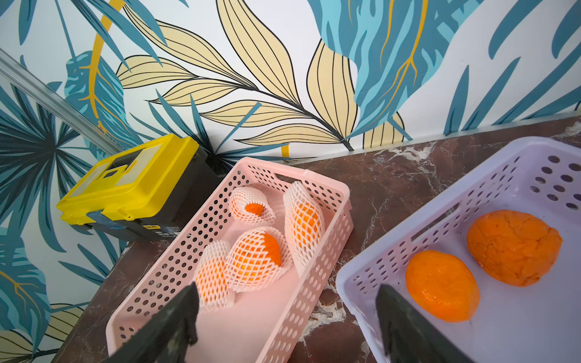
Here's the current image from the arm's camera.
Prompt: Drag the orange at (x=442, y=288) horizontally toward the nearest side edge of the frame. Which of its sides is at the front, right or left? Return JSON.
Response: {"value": "right"}

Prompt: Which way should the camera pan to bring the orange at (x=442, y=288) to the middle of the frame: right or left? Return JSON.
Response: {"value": "right"}

